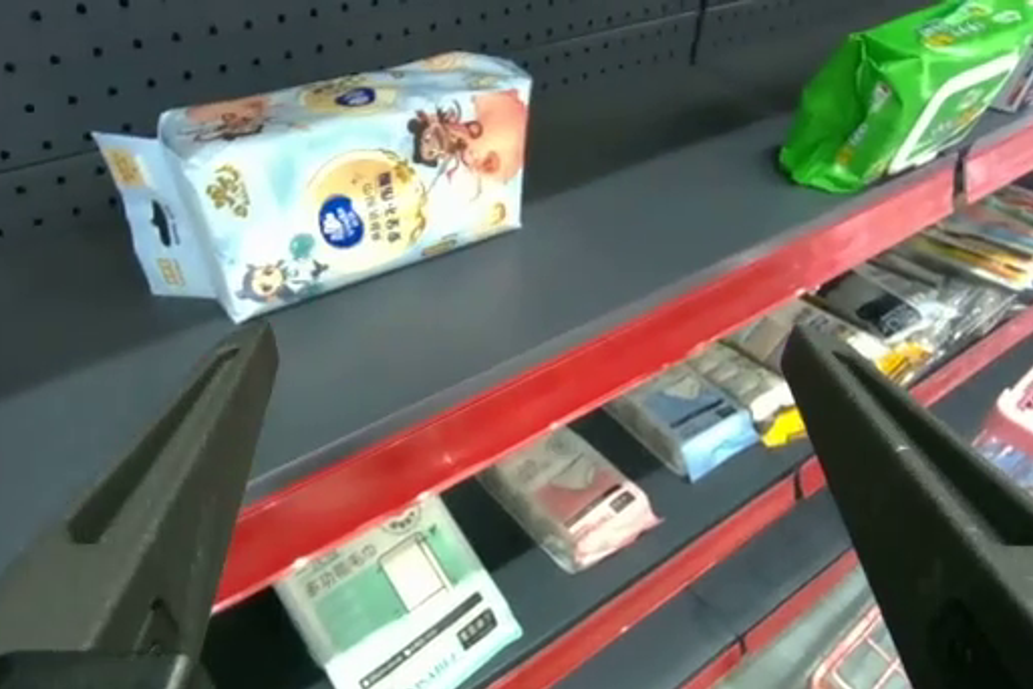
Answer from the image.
(1) Find the true width of the pale printed pack at (335, 182). Answer in centimetres. Number only.
Solution: 11.9
(2) How long is the pale printed pack at (335, 182) physically in centimetres? Number only.
Solution: 25.9
(3) Say the depth of the green pack at (899, 91). Answer in centimetres. Number only.
Solution: 45.0
(4) Now find how far the pale printed pack at (335, 182) is from the green pack at (899, 91). Answer in centimetres. Number only.
Solution: 38.5
